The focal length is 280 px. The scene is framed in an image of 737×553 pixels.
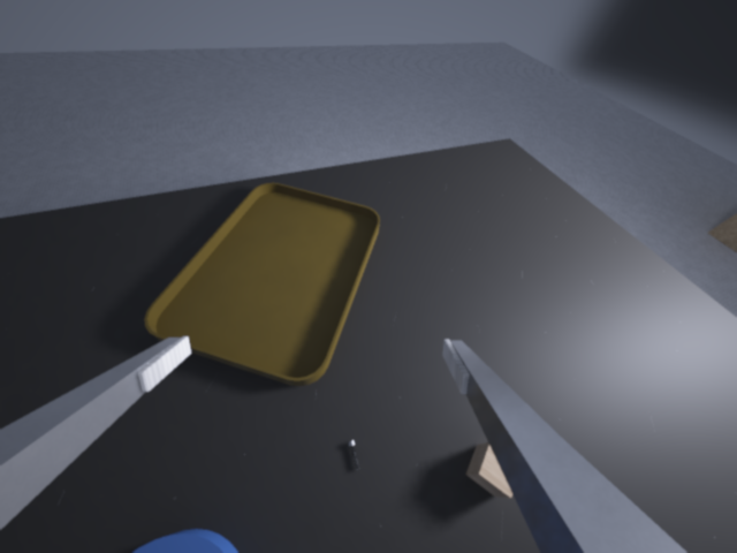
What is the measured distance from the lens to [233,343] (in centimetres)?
31.9

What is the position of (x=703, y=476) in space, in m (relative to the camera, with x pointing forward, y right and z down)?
(0.286, 0.345, 0.206)

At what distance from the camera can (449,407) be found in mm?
303

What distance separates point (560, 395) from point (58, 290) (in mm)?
615

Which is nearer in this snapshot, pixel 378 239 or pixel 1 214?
pixel 378 239

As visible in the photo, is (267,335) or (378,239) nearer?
(267,335)

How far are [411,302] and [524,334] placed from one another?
0.499 ft

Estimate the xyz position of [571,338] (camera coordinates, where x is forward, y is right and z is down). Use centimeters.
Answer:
(36.8, 26.9, 8.2)

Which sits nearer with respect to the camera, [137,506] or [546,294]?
[137,506]

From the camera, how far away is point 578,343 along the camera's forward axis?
14.33 inches

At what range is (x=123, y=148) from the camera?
2.037 meters

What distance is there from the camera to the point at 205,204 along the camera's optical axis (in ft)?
1.481

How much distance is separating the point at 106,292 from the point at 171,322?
0.331 feet

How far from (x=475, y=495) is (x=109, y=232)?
0.561 meters

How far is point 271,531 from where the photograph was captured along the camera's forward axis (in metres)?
0.233

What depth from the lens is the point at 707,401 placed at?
33.4 cm

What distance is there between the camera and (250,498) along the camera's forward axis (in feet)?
0.800

